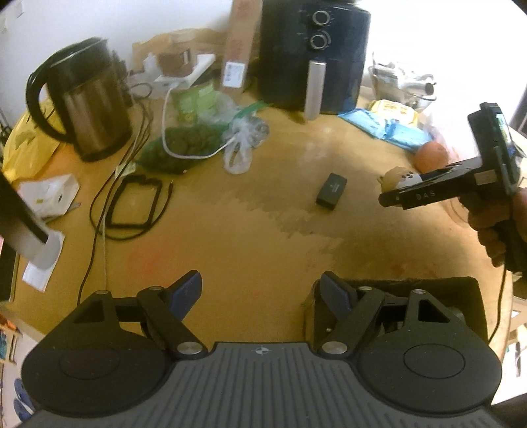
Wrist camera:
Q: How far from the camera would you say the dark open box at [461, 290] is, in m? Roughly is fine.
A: About 0.24 meters from the camera.
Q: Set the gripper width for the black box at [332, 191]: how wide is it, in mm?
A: 34 millimeters wide.
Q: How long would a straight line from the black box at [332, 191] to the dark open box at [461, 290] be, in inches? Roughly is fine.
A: Best guess: 10 inches.
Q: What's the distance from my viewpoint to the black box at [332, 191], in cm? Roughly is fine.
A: Roughly 38 centimeters.
